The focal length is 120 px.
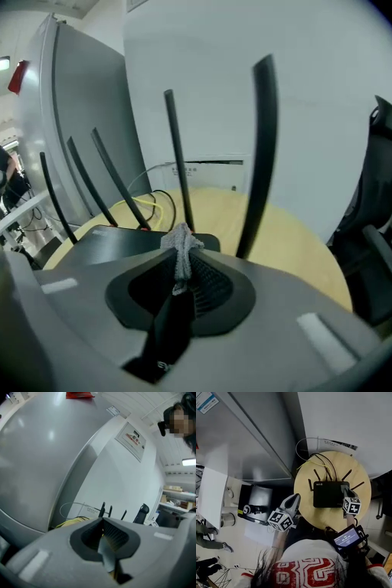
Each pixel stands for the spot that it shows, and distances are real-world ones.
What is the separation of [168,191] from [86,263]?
0.289 metres

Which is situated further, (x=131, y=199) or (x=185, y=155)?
(x=185, y=155)

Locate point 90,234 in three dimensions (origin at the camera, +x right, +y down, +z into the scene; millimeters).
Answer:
(-190, 73, 158)

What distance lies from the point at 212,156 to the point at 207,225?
224 mm

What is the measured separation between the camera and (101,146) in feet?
0.421

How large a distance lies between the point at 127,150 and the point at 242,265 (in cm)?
65.8

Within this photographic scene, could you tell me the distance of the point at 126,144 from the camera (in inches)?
19.95

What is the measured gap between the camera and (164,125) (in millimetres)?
346

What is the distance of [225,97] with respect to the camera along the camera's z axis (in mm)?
255

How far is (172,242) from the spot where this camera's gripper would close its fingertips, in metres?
0.008

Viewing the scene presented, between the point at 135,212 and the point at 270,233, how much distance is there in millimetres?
237

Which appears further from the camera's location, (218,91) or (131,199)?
(218,91)

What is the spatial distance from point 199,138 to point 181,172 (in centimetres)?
26.0

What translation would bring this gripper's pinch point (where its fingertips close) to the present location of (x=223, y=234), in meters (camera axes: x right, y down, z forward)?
(0.068, 0.020, 0.098)

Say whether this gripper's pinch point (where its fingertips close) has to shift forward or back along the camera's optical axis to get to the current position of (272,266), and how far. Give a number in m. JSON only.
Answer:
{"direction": "forward", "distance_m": 0.031}

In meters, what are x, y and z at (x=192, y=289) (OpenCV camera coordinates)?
(-0.002, 0.091, 0.096)

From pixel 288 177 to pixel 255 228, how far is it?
347mm

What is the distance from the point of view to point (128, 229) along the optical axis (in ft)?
0.559

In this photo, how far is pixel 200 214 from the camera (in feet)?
0.862

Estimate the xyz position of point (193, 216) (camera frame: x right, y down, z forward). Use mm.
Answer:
(-4, 46, 261)

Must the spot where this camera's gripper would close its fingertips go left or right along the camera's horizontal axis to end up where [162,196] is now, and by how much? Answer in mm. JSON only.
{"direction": "left", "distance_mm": 84}

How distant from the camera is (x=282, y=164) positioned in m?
0.296

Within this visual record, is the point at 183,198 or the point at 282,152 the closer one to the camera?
the point at 183,198

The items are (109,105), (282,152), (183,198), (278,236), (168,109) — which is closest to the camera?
(168,109)

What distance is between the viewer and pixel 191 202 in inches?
12.25

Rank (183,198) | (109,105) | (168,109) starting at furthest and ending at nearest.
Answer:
(109,105)
(183,198)
(168,109)

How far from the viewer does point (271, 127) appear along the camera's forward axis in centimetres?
4.7
